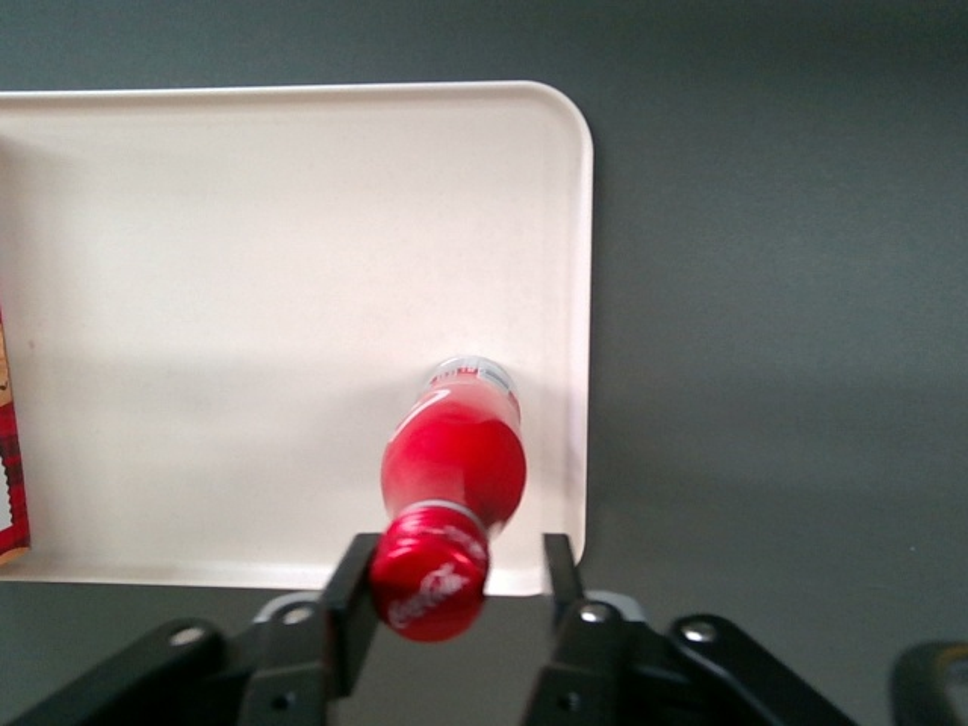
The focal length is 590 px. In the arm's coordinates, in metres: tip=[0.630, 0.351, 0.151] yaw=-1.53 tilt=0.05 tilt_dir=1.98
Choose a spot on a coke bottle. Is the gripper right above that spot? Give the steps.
Coke bottle: pixel (452, 462)
Going straight down, the gripper lands at: (454, 564)
Error right in the image ≈ -0.002 m
Error up in the image ≈ 0.022 m
Image right, in the arm's axes = (cos(yaw), sin(yaw)) = (cos(-1.53), sin(-1.53)) = (0.041, -0.999)
Image up, in the arm's axes = (-sin(yaw), cos(yaw)) = (0.999, 0.041)
Move = error right × image right + error up × image up = -0.002 × (0.041, -0.999) + 0.022 × (0.999, 0.041) = (0.022, 0.003) m
New position = tip + move = (0.630, 0.351) + (0.022, 0.003) = (0.652, 0.354) m
Distance to move = √(0.022² + 0.003²) = 0.022 m
Lined up (within 0.02 m)? 0.022 ≥ 0.02, so no
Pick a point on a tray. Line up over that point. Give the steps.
Tray: pixel (227, 273)
Going straight down, the gripper lands at: (454, 564)
Error right in the image ≈ -0.137 m
Error up in the image ≈ 0.082 m
Image right, in the arm's axes = (cos(yaw), sin(yaw)) = (cos(-1.53), sin(-1.53)) = (0.041, -0.999)
Image up, in the arm's axes = (-sin(yaw), cos(yaw)) = (0.999, 0.041)
Move = error right × image right + error up × image up = -0.137 × (0.041, -0.999) + 0.082 × (0.999, 0.041) = (0.076, 0.140) m
New position = tip + move = (0.630, 0.351) + (0.076, 0.140) = (0.706, 0.491) m
Distance to move = √(0.076² + 0.140²) = 0.159 m
Lined up already (within 0.02 m)? 0.159 ≥ 0.02, so no
